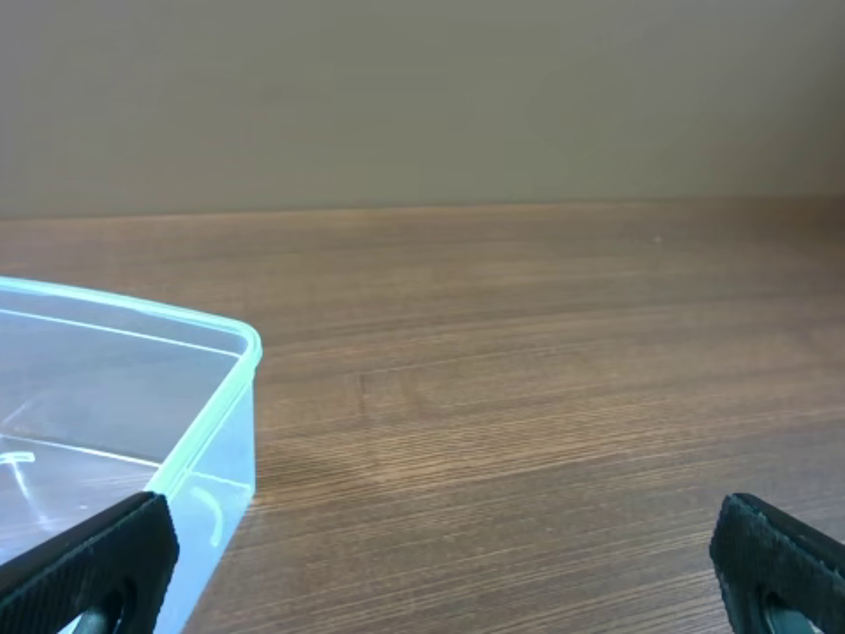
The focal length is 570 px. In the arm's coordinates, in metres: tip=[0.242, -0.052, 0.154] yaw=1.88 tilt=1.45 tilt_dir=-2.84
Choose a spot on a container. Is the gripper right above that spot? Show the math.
Container: pixel (69, 390)
Going straight down, the gripper lands: below the picture
Offset right in the picture ≈ -0.184 m
Offset up in the picture ≈ 0.160 m
Picture right, in the arm's axes = (cos(yaw), sin(yaw)) = (cos(1.88), sin(1.88)) = (-0.304, 0.953)
Picture up, in the arm's axes = (-sin(yaw), cos(yaw)) = (-0.953, -0.304)
Move = offset right × picture right + offset up × picture up = -0.184 × (-0.304, 0.953) + 0.160 × (-0.953, -0.304) = (-0.097, -0.224) m
Goal = tip + move = (0.242, -0.052) + (-0.097, -0.224) = (0.145, -0.276) m
Length of the move = √((-0.097)² + (-0.224)²) = 0.244 m
Lined up (within 0.02 m)? 0.244 ≥ 0.02, so no
